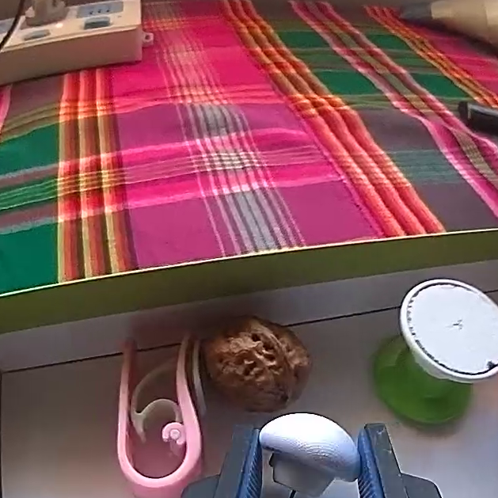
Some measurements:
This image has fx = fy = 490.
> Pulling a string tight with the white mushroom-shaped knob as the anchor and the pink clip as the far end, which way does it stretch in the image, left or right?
left
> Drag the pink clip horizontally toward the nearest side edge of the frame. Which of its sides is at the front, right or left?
left
